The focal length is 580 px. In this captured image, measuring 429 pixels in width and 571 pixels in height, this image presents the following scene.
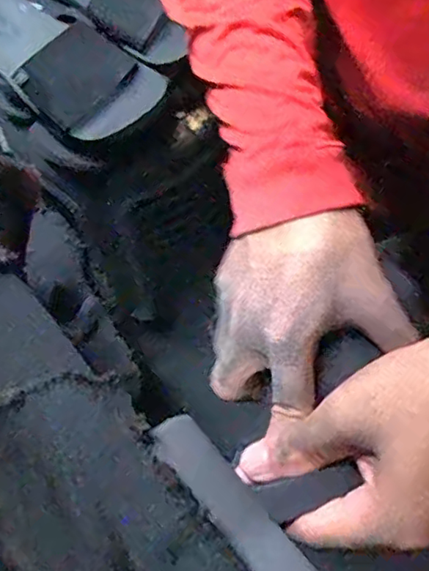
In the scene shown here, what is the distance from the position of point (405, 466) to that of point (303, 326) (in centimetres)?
7.5

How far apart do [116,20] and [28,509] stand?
1.802 ft

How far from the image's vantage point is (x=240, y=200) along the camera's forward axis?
322 mm

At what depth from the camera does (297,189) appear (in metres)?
0.295

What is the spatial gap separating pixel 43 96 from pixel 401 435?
19.71 inches

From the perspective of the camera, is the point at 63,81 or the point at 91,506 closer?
the point at 91,506

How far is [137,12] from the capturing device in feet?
1.961

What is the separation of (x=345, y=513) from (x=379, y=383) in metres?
0.055

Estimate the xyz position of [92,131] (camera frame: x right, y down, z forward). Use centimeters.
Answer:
(-13.2, -16.8, 61.6)

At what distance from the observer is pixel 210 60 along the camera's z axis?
32.4cm

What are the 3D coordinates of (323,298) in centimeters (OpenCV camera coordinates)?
(5.3, 0.5, 28.4)

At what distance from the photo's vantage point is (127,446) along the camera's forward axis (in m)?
0.209

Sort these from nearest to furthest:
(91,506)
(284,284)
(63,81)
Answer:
(91,506) < (284,284) < (63,81)

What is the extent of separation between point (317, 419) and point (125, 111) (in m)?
0.462

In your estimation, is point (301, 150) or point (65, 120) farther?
point (65, 120)

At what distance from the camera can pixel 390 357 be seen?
0.852ft

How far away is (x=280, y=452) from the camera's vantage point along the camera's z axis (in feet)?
0.897

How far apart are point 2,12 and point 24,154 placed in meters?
0.171

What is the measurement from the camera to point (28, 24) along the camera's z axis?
67.5 cm

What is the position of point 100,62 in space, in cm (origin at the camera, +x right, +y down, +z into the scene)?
(-12.3, -24.0, 59.9)

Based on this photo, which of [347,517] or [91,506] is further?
[347,517]

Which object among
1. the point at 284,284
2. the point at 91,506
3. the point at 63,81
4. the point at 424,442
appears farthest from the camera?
the point at 63,81

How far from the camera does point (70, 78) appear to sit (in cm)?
59.3
